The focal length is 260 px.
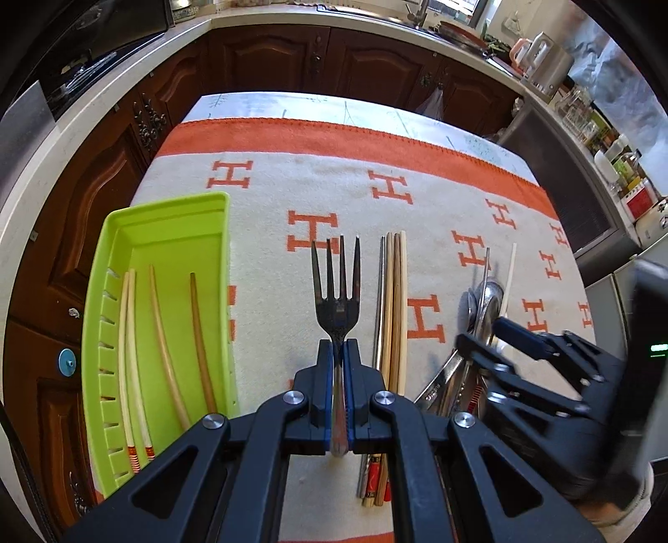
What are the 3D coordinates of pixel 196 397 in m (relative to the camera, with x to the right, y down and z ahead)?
(-0.099, 0.085, 0.156)

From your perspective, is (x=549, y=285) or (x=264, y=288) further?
(x=549, y=285)

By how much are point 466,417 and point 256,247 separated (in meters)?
0.20

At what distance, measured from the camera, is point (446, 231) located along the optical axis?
25.9 cm

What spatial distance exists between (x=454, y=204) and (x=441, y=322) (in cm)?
15.5

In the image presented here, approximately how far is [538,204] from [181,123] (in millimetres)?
606

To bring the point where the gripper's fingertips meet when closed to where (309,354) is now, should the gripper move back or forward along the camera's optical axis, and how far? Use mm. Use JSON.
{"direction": "forward", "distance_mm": 56}

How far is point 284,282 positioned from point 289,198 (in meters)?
0.09

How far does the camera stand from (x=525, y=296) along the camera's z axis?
0.25 m

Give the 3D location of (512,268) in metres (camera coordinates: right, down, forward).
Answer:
(0.220, -0.016, 0.256)

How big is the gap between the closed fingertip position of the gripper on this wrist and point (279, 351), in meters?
0.07

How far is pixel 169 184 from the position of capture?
225 millimetres

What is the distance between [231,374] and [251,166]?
21.1 centimetres

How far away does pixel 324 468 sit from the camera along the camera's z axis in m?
0.15

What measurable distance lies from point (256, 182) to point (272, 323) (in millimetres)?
146

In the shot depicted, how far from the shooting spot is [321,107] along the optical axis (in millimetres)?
329

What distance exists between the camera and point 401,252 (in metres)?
0.23

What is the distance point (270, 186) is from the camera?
0.24 meters

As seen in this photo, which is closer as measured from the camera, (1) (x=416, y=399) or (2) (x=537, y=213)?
(1) (x=416, y=399)

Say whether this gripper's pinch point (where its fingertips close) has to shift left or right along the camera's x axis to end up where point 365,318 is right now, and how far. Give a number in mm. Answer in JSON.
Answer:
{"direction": "right", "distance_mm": 28}

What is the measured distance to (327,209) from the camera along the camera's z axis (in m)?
0.24

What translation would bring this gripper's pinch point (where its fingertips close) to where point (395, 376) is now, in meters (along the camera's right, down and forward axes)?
(0.050, 0.039, 0.054)

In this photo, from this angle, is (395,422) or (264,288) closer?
(395,422)

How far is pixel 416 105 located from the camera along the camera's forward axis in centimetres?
72.0

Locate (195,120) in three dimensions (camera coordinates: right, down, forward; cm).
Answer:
(-19.8, -23.4, 27.9)

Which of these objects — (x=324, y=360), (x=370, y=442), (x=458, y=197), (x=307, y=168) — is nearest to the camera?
(x=370, y=442)

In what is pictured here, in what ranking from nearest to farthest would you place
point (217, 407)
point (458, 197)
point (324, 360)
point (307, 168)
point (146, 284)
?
1. point (324, 360)
2. point (217, 407)
3. point (146, 284)
4. point (307, 168)
5. point (458, 197)
